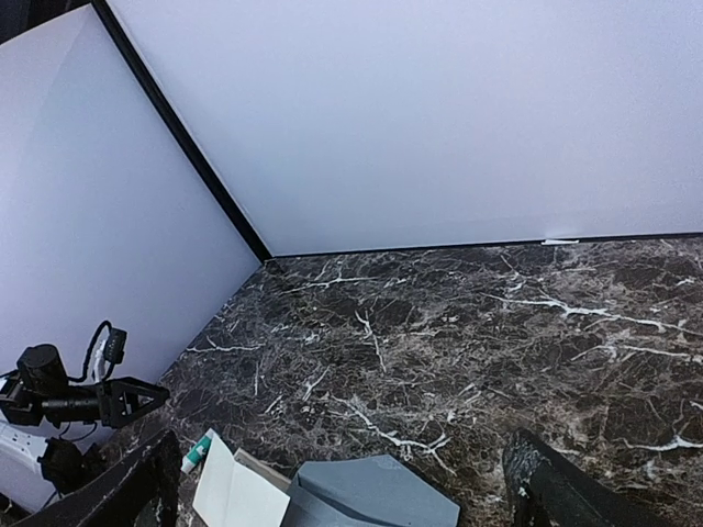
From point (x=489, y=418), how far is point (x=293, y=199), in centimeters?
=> Around 66.9 cm.
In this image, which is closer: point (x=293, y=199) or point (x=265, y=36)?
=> Point (x=265, y=36).
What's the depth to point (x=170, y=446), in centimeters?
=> Around 8.8 cm.
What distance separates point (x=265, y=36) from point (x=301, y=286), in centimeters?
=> Around 53.3 cm.
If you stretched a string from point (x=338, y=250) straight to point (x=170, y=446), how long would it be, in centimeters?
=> Around 84.5 cm.
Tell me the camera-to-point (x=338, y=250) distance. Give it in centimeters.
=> Around 92.8 cm.
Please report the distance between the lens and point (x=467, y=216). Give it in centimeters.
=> Around 65.3 cm.
